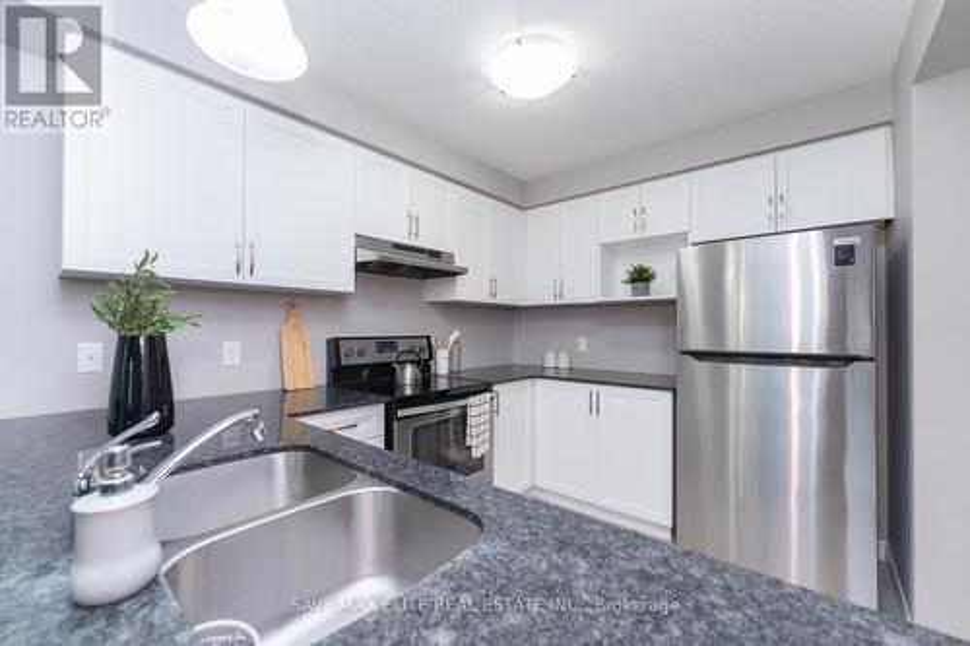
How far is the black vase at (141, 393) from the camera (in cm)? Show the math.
Edges: (141, 336), (141, 438)
Real size: about 30.8 cm
Size in the image = 438 - 336 = 102 px
Focal length: about 410 px
Distance from the camera = focal length * real size / size in the image = 410 * 30.8 / 102 = 123.8 cm
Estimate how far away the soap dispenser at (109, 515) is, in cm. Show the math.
Edges: (114, 445), (114, 603)
Real size: about 19.0 cm
Size in the image = 603 - 445 = 158 px
Distance from the camera = focal length * real size / size in the image = 410 * 19.0 / 158 = 49.3 cm
